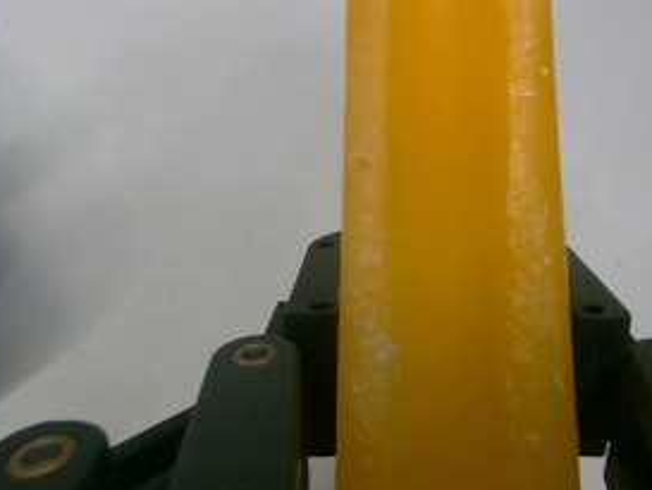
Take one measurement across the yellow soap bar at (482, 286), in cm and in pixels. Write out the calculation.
Physical span ≈ 3.3 cm
Edge pixels: (342, 286), (567, 286)
Apparent span = 567 − 342 = 225 px
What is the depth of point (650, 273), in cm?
20.3
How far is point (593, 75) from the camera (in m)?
0.22
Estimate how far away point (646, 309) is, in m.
0.20
